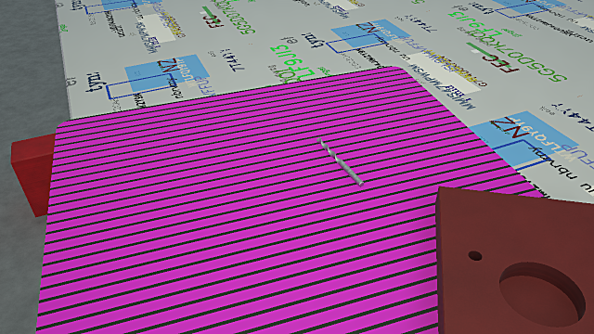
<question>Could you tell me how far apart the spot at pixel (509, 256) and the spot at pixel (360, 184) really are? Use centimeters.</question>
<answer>12 cm</answer>
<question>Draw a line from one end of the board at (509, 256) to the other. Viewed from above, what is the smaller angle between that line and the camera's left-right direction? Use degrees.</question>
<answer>79 deg</answer>
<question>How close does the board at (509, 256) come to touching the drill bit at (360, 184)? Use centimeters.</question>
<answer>5 cm</answer>
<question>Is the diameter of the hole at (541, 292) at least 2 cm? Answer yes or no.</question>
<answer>Yes</answer>
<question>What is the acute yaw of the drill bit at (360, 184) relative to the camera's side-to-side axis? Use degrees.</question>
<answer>63 deg</answer>
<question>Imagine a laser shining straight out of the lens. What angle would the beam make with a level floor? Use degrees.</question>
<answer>38 deg</answer>
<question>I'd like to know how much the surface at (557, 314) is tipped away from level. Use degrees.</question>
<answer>0 deg</answer>
